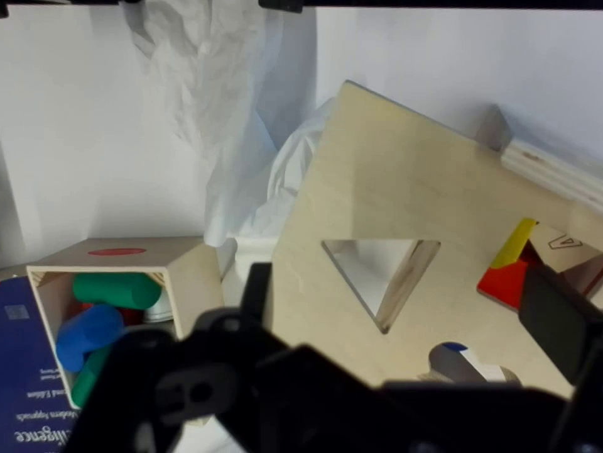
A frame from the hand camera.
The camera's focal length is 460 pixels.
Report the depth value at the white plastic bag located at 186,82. About 0.327 metres
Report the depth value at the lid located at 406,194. About 0.173 metres
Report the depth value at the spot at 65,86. About 0.373 metres
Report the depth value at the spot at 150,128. About 0.359 metres
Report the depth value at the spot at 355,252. About 0.334 metres
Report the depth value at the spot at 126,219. About 0.397 metres
